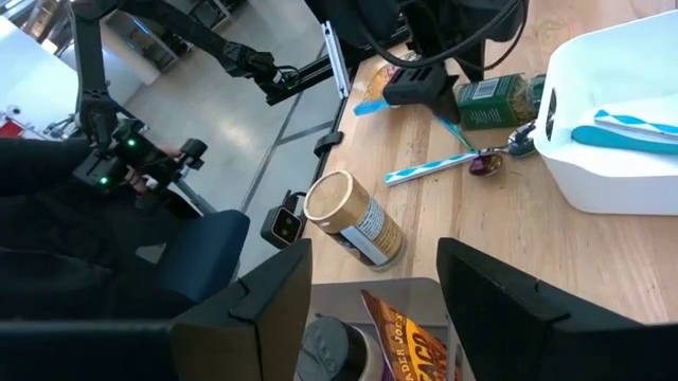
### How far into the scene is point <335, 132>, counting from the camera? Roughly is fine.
0.6 m

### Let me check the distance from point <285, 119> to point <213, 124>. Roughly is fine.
1.3 m

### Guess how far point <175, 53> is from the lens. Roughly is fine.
5.1 m

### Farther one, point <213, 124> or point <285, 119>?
Point <213, 124>

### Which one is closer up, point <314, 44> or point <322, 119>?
Point <322, 119>

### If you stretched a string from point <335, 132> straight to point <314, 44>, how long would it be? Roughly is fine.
3.0 m

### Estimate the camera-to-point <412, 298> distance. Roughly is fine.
0.3 m

